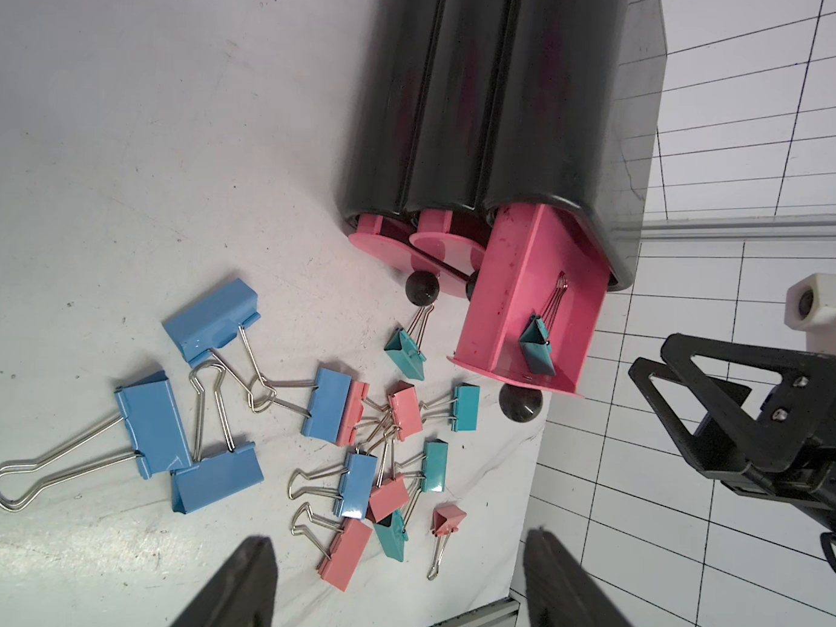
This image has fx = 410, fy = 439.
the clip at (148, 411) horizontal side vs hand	left
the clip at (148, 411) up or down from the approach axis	down
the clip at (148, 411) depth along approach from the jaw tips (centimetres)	11.2
